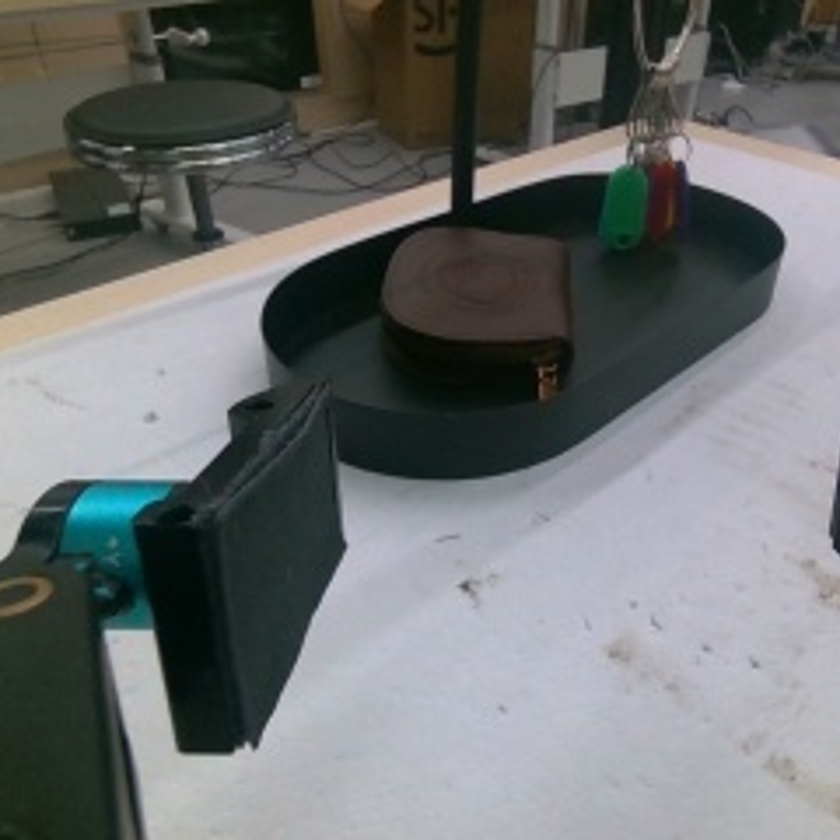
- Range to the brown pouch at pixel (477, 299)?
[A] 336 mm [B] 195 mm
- A
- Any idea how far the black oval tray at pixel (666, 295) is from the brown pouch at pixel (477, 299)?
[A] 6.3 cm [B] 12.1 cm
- B
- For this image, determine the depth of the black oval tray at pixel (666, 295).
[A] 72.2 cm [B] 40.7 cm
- B
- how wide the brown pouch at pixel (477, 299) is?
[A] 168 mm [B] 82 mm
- B
